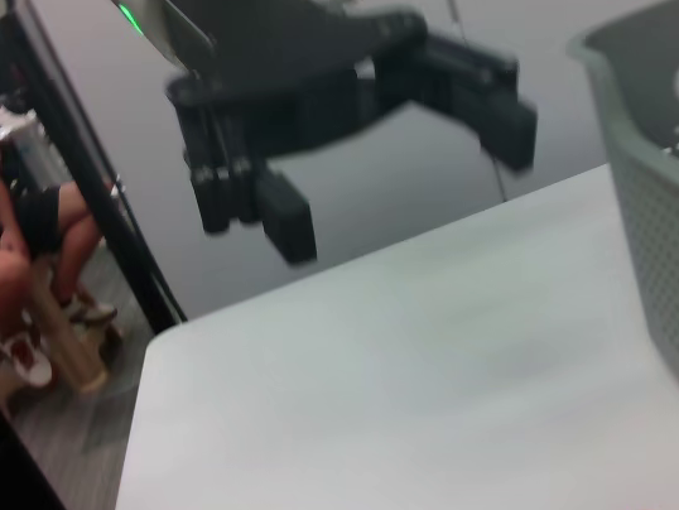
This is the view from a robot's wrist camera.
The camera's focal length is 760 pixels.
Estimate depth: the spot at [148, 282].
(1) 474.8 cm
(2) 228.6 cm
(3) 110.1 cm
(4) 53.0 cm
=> 3
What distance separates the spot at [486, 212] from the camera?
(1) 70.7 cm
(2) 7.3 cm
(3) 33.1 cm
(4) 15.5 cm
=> 1
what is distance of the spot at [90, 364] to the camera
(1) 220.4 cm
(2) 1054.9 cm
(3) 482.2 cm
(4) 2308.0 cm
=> 1
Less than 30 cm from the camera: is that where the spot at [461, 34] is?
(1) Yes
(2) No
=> 2
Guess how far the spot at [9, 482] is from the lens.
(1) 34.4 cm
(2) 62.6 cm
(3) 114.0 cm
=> 2
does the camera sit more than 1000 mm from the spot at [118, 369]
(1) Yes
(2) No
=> 1
